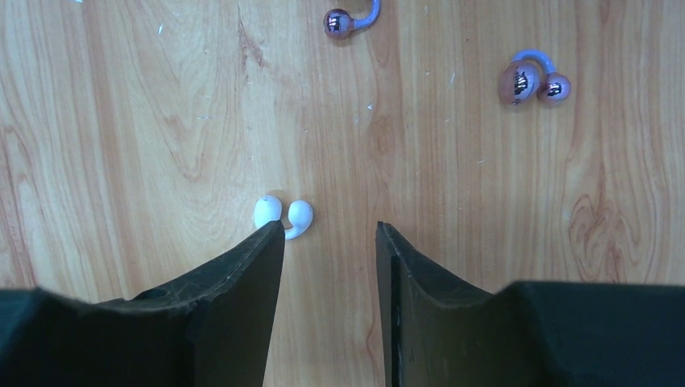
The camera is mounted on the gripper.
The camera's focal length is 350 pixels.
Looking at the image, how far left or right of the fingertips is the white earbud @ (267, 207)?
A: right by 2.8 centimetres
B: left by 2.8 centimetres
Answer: B: left by 2.8 centimetres
